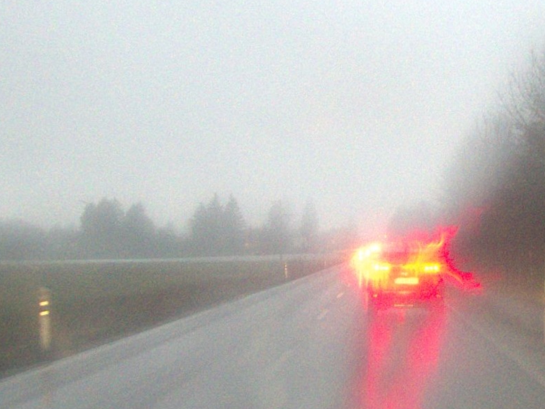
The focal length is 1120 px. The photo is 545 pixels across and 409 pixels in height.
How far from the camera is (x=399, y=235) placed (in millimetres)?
24236

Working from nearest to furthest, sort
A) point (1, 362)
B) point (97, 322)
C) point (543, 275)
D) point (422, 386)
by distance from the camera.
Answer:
point (1, 362)
point (543, 275)
point (422, 386)
point (97, 322)

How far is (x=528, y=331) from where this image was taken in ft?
61.7

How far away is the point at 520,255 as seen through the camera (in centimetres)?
1888

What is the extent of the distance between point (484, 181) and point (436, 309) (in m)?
29.5

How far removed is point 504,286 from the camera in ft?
62.6

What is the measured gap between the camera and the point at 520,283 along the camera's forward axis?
62.0 feet

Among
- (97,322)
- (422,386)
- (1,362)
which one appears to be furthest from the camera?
(97,322)

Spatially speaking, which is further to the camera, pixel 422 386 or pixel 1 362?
pixel 422 386

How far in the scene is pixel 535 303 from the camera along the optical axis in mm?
18694

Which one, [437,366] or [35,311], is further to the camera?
[437,366]

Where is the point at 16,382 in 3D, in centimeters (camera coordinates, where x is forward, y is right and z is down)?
(1497, -329, 220)

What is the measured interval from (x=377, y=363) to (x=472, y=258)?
3.02 meters

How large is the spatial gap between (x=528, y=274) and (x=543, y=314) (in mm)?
688

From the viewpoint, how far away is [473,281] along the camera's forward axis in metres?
24.3

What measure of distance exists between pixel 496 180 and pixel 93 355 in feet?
118

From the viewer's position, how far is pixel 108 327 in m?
26.3

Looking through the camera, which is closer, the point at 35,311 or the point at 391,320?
the point at 35,311

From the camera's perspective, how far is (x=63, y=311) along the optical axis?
1981 cm

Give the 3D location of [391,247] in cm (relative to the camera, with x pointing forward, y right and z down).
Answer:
(2441, 259, 88)

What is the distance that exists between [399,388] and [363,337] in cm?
130

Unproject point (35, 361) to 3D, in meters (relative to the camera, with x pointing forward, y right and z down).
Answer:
(18.19, -3.70, 2.36)

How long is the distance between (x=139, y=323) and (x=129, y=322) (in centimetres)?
35
